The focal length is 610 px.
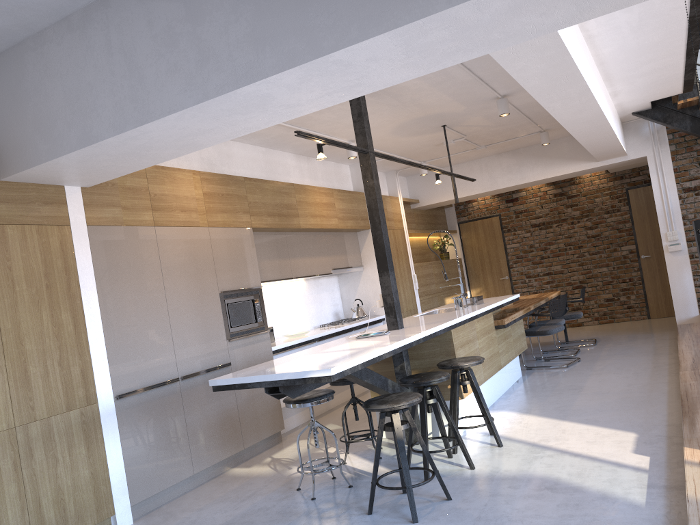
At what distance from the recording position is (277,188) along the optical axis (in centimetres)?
610

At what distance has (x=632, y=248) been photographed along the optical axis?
384 inches

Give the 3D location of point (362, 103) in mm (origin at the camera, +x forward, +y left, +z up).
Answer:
(4801, -100, 1333)

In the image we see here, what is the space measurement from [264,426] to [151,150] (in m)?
2.79

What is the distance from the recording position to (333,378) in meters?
3.10

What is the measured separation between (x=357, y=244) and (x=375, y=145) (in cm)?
142

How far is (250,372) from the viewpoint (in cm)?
348

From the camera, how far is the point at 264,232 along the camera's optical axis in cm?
612

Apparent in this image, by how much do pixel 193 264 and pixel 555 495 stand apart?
3114mm

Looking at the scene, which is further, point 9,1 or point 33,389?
point 33,389

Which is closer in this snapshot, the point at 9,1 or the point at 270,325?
the point at 9,1

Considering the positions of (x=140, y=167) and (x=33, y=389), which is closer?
(x=33, y=389)

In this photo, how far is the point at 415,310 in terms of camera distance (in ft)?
28.6

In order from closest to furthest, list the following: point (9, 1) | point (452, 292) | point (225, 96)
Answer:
1. point (225, 96)
2. point (9, 1)
3. point (452, 292)

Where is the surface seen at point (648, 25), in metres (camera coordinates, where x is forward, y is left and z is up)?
(4.55, -2.24, 1.85)

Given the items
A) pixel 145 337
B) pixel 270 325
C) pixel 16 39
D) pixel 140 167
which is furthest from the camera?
pixel 270 325

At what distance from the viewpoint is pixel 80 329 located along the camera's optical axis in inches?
152

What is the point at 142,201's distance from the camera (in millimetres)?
4496

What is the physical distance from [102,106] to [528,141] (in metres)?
6.51

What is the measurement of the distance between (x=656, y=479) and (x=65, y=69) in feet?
12.7

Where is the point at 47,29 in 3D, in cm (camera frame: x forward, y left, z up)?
(327, 163, 131)

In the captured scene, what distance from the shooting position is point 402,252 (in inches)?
340

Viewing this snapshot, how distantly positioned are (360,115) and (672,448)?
3.18 m
